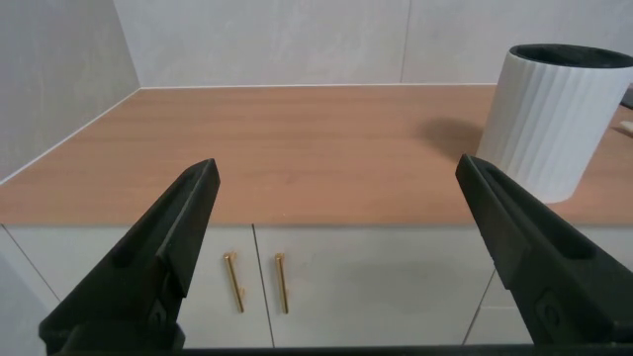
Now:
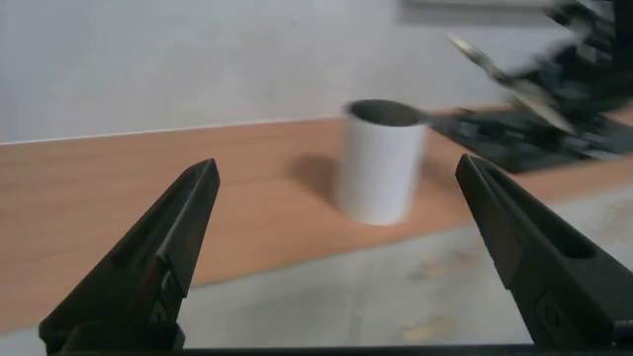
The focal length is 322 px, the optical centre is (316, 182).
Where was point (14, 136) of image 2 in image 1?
[185, 81]
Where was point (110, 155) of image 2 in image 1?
[253, 102]
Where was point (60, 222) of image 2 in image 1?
[207, 147]
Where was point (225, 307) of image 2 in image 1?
[337, 255]
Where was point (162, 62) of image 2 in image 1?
[309, 16]
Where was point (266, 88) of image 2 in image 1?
[409, 47]
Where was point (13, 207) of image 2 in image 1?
[175, 132]
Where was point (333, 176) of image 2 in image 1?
[478, 143]
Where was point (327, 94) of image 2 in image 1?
[480, 58]
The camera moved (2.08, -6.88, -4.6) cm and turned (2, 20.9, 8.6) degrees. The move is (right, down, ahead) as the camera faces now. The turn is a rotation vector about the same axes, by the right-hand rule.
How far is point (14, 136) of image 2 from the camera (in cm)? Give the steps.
Match in image 1: (185, 81)
Lens distortion: too large to triangulate
Depth by eye ≈ 78.6 cm
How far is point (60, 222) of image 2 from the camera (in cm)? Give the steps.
Match in image 1: (207, 147)
Lens distortion: small
With the camera's turn undone = (207, 147) rotated by (-2, -20.9, -8.6) degrees = (46, 182)
Parallax in y = 182 − 222 = -40 px
Pixels from centre = 182 − 182 = 0 px
Depth = (focal length × move down − pixels from centre × move ahead) ÷ parallax = (322 × (-6.88) − 0 × (-4.6)) ÷ (-40) = (-2215.36 − 0) ÷ (-40) = -2215.36 ÷ (-40) = 55.4 cm
